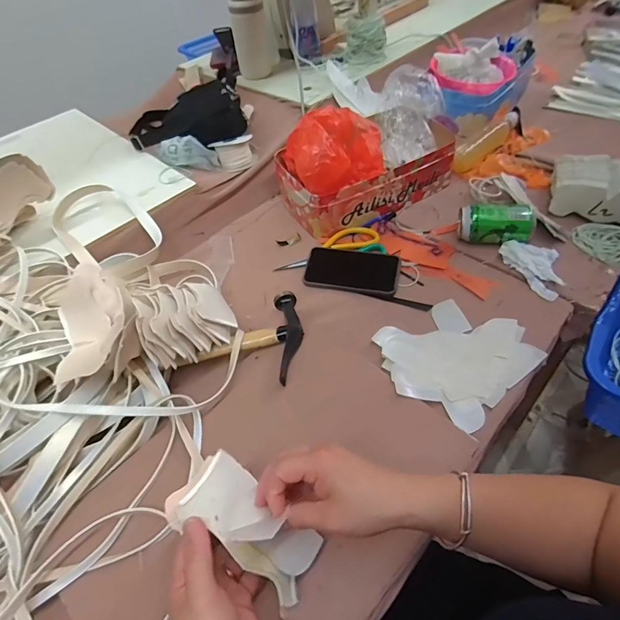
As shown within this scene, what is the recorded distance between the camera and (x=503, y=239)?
2.163 ft

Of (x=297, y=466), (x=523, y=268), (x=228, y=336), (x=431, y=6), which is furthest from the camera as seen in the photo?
(x=431, y=6)

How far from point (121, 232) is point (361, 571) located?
1.979ft

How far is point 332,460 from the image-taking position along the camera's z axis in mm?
344

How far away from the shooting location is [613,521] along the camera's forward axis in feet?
1.067

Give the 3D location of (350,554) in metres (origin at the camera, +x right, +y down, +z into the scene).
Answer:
(0.040, 0.235, 0.412)

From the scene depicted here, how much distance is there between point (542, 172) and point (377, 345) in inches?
20.00

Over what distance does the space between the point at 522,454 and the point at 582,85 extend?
3.145ft

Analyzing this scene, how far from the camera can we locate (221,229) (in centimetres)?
80.8

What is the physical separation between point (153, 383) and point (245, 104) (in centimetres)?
69.7

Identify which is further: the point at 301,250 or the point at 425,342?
the point at 301,250

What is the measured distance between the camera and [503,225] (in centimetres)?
64.6

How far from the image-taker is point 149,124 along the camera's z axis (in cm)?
91.9

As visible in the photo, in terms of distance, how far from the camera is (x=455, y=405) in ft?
1.710

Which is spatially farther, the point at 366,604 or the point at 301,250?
the point at 301,250

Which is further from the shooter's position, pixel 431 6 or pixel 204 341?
pixel 431 6

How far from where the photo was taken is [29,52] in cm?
151.5

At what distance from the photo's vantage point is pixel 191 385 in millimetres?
581

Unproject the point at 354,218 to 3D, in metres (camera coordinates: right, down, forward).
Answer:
(0.082, -0.168, 0.740)

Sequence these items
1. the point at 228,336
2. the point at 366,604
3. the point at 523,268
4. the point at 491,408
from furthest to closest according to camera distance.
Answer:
the point at 523,268
the point at 228,336
the point at 491,408
the point at 366,604

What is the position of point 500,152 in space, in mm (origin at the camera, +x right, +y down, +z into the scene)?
(392, -326, 821)

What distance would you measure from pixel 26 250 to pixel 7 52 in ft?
4.570

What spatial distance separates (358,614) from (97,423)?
0.345m
